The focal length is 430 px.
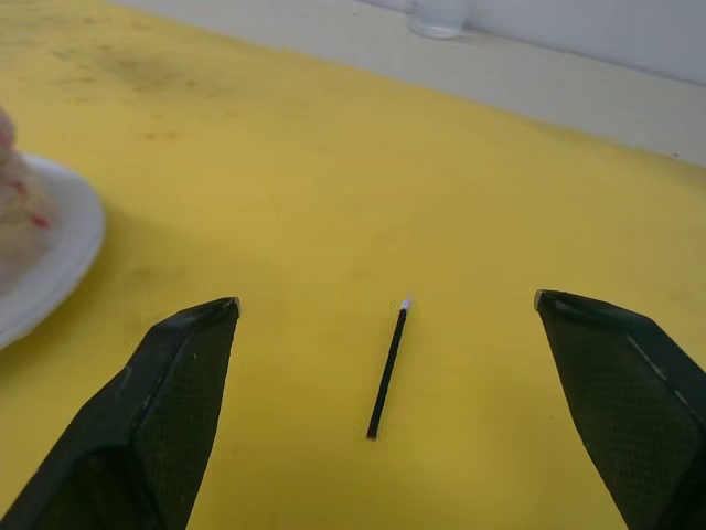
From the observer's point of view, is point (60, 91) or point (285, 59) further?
point (285, 59)

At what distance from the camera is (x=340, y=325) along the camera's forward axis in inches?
6.22

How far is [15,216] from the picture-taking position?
13.3 cm

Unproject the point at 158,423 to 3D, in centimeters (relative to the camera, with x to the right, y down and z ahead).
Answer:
(-2.8, 2.3, 6.2)

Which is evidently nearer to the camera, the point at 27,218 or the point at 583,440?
the point at 583,440

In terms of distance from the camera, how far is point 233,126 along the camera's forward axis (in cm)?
25.3

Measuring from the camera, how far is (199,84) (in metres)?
0.285

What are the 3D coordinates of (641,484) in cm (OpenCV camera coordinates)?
(4.5, 3.4, 6.7)

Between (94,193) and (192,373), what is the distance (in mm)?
125

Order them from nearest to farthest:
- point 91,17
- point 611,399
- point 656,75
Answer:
point 611,399
point 91,17
point 656,75

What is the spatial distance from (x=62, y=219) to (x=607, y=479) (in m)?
0.175

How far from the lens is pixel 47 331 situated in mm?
141

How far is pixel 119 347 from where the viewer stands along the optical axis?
0.139 metres

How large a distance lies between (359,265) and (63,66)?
24.6 centimetres

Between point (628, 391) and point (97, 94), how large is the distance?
298 mm

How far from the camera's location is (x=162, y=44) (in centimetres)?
32.3

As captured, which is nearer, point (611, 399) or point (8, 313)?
point (611, 399)

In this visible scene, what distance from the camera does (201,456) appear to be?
7.9 cm

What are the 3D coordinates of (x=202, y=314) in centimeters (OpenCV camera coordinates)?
(-3.0, 0.9, 8.3)

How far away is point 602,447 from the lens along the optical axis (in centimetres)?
7.7

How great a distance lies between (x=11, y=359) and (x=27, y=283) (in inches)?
1.02

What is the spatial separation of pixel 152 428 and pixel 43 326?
0.112 m

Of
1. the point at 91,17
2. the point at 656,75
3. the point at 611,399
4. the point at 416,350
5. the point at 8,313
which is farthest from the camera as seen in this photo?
the point at 656,75
